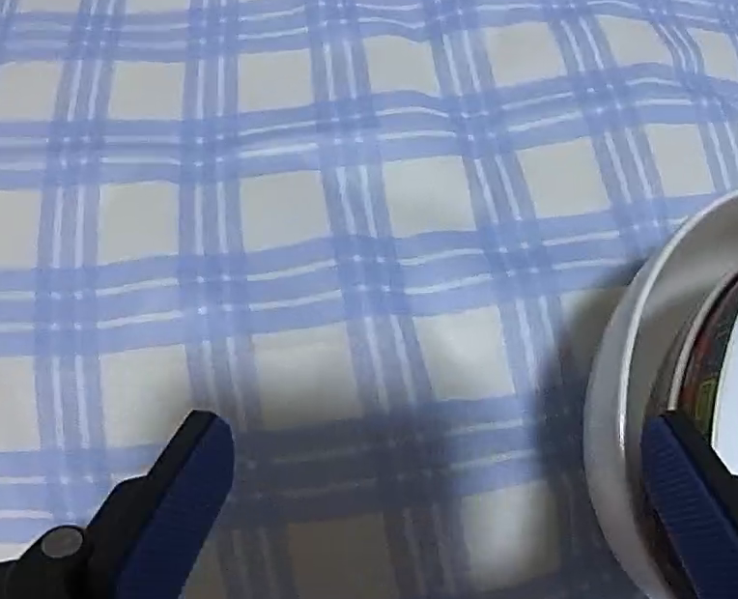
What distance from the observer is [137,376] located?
17.2 cm

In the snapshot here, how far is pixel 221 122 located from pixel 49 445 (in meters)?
0.127

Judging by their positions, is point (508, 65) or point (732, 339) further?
point (508, 65)

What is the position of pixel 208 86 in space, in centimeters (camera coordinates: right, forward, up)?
(-6.3, 21.2, 8.0)

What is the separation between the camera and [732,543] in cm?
7.0

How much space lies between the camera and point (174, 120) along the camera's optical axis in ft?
0.672

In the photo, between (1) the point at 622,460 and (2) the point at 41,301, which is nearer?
(1) the point at 622,460

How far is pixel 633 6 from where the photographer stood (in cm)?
22.4

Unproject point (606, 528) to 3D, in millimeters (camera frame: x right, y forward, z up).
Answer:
(54, 125, -55)

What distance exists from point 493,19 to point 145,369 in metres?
0.187

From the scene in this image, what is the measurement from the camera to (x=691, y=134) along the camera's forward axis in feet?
0.670

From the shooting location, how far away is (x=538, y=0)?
22.3 cm

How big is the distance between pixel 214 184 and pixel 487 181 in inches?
3.73

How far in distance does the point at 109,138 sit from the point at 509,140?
146mm

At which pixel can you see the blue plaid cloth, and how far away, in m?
(353, 93), 0.214 m

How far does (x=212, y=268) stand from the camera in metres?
0.186

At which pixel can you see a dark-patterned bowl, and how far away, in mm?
[700,373], 116 mm

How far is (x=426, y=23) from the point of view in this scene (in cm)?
22.4

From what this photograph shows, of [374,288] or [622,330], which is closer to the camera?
[622,330]
